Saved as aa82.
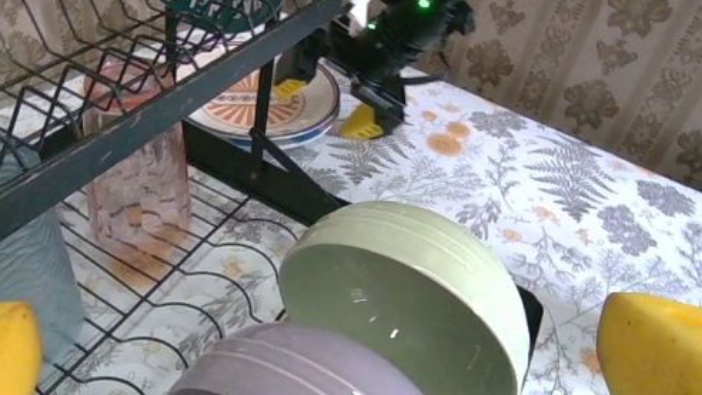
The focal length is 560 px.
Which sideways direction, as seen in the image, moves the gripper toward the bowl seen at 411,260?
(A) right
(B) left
(A)
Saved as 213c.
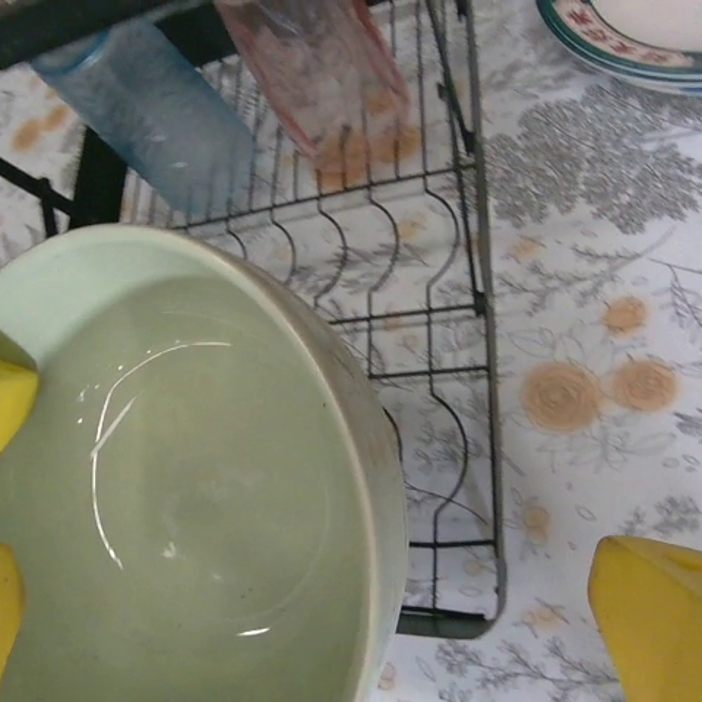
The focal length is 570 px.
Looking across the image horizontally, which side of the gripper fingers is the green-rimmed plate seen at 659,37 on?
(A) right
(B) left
(A)
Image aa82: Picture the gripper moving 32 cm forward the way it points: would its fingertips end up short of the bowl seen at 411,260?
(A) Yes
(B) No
(B)
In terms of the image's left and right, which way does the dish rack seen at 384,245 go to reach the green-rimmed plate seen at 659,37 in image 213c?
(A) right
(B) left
(A)
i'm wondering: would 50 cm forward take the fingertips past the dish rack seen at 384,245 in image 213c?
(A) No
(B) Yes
(B)
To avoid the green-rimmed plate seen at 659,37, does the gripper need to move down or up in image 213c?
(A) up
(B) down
(B)
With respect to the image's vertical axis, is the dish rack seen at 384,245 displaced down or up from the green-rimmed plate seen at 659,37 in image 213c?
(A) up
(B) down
(B)
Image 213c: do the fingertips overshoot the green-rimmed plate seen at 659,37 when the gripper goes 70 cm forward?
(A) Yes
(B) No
(A)
